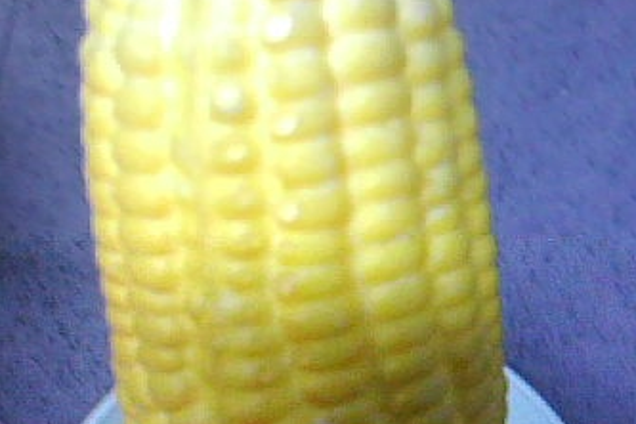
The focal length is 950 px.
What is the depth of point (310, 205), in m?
0.09
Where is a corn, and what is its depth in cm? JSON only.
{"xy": [289, 182], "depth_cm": 9.0}
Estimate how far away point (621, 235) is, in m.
0.41
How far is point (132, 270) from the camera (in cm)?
9.9
